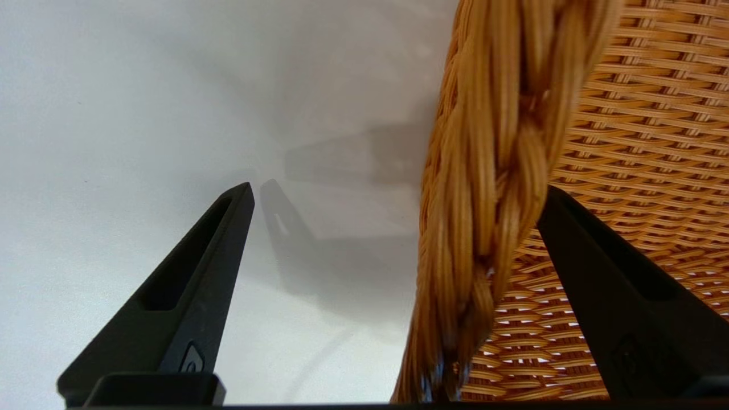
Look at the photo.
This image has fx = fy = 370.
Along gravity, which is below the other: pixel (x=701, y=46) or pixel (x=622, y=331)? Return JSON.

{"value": "pixel (x=701, y=46)"}

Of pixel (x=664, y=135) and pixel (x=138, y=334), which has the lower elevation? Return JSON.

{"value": "pixel (x=664, y=135)"}

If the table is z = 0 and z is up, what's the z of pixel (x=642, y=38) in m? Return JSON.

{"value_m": 0.016}

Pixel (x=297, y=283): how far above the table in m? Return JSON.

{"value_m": 0.000}

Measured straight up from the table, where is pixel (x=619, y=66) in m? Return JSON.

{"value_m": 0.016}

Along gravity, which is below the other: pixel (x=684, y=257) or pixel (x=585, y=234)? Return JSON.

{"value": "pixel (x=684, y=257)"}

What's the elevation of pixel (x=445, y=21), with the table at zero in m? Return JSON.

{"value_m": 0.000}

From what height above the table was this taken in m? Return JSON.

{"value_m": 0.134}

